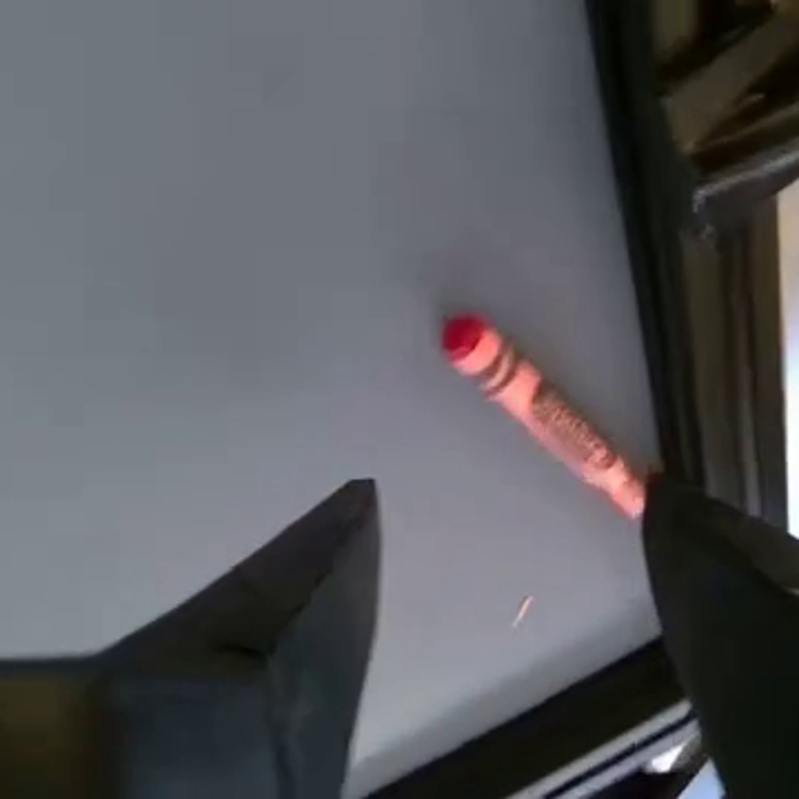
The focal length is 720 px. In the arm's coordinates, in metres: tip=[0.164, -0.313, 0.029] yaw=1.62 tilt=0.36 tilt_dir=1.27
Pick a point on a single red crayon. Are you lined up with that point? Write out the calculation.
Single red crayon: at (540, 411)
Where the gripper would land: (431, 411)
Error right in the picture ~ 0.021 m
Error up in the picture ~ -0.001 m
Picture right, in the arm's axes = (cos(yaw), sin(yaw)) = (cos(1.62), sin(1.62)) = (-0.049, 0.999)
Picture up, in the arm's axes = (-sin(yaw), cos(yaw)) = (-0.999, -0.049)
Move = error right * picture right + error up * picture up = 0.021 * (-0.049, 0.999) + (-0.001) * (-0.999, -0.049) = (0.000, 0.021) m
Target = tip + move = (0.164, -0.313) + (0.000, 0.021) = (0.164, -0.292) m
Distance to move = sqrt(0.000**2 + 0.021**2) = 0.021 m
Lined up (within 0.02 m)? 0.021 >= 0.02, so no
